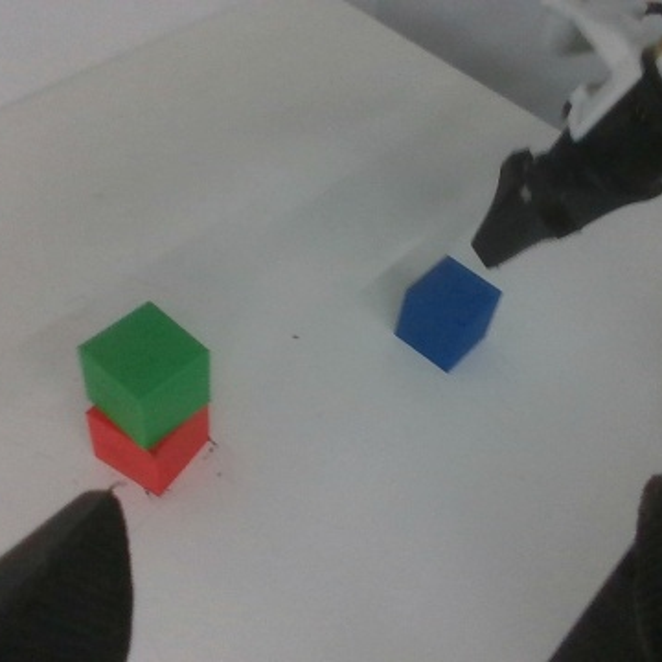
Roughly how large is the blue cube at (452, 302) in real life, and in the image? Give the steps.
Physical span: about 6.8 cm
Edge pixels: (417, 350), (474, 274)
Span in the image = sqrt((474 - 417)^2 + (350 - 274)^2) = 95 px
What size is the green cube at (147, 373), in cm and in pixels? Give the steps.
Physical span: about 6.9 cm
Edge pixels: (110, 326), (184, 420)
Span in the image = sqrt((184 - 110)^2 + (420 - 326)^2) = 120 px
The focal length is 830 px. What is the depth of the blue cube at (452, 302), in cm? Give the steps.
Distance from the camera = focal length * physical span / span in the image = 830 * 6.8 / 95 = 59.4 cm
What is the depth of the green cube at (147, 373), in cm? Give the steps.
Distance from the camera = focal length * physical span / span in the image = 830 * 6.9 / 120 = 47.7 cm
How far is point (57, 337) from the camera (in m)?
0.583
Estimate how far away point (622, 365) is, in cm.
62.4
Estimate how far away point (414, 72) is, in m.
0.824
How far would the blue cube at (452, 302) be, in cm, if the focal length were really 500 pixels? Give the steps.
Distance from the camera = focal length * physical span / span in the image = 500 * 6.8 / 95 = 35.8 cm
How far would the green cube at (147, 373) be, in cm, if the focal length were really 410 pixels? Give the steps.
Distance from the camera = focal length * physical span / span in the image = 410 * 6.9 / 120 = 23.6 cm
